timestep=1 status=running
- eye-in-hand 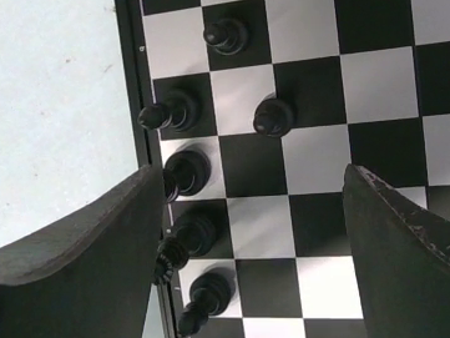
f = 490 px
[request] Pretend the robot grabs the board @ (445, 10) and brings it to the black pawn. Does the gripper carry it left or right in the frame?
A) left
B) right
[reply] A
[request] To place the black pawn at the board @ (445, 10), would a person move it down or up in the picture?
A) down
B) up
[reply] B
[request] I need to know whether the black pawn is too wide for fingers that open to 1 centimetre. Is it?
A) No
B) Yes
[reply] B
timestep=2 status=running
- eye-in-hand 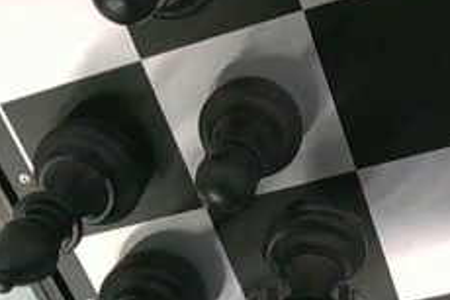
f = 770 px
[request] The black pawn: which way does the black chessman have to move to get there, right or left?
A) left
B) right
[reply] B
